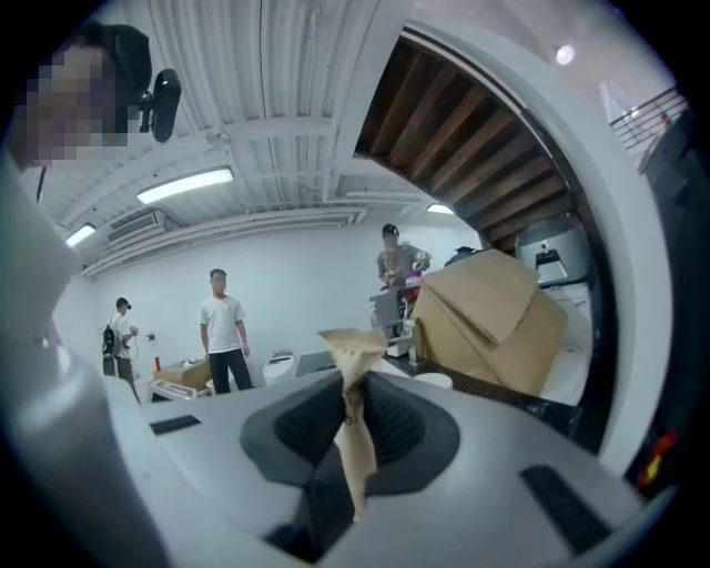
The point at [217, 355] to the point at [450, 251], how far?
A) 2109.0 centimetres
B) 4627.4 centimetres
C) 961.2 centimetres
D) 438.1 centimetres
D) 438.1 centimetres
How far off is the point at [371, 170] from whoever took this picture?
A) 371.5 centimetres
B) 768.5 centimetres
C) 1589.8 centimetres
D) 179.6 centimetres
D) 179.6 centimetres
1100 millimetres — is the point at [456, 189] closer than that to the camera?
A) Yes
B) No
B) No
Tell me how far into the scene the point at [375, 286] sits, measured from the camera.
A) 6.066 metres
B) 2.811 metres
B) 2.811 metres
